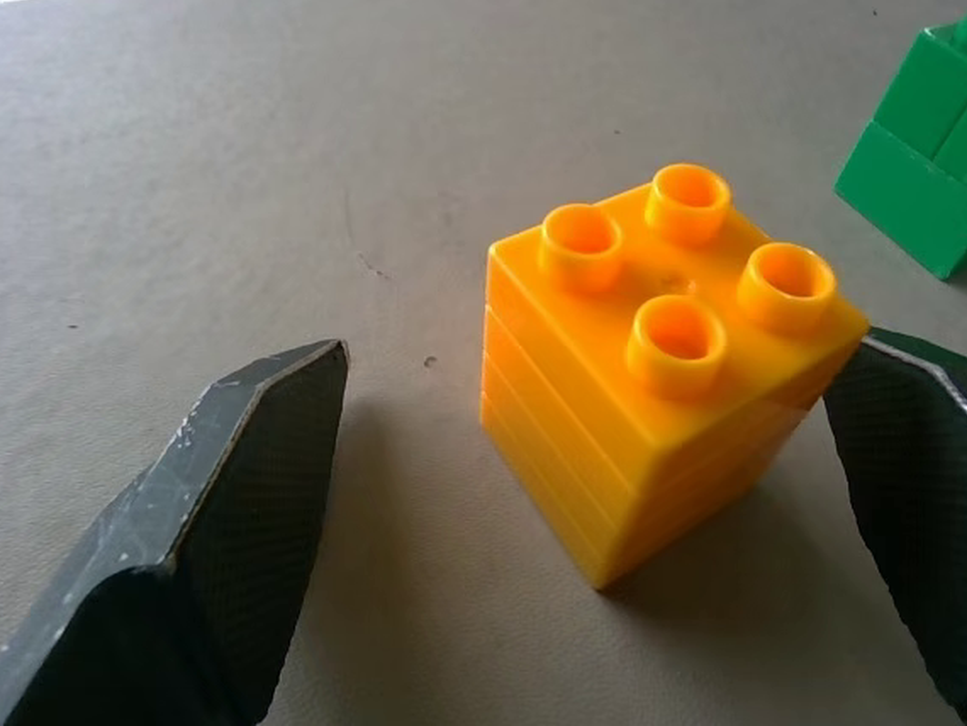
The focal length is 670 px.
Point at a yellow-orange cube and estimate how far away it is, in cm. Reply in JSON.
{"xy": [665, 380], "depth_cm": 6.7}
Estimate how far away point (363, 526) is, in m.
0.095
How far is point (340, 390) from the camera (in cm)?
9.8
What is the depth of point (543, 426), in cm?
8.4
